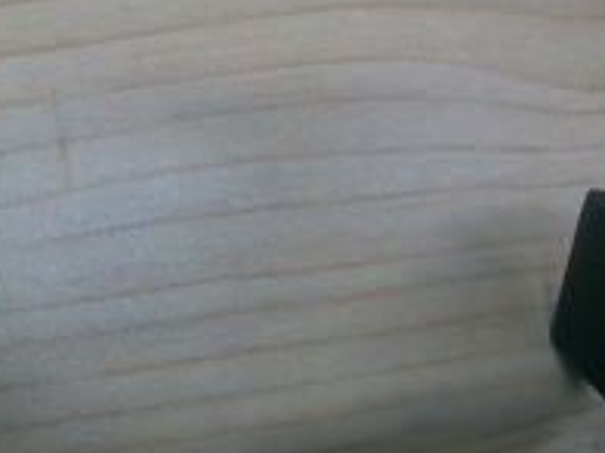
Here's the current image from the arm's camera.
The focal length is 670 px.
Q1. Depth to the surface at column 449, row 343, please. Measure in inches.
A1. About 4.2 in.

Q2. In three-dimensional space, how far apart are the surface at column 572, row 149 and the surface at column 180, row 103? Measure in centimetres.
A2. About 6.6 cm apart.

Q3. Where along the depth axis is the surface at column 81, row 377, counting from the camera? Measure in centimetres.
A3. 9.3 cm.

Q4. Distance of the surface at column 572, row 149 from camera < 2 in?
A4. no

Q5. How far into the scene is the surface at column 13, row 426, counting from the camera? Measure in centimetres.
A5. About 8.9 cm from the camera.

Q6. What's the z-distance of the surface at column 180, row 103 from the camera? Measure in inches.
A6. Close to 4.4 in.

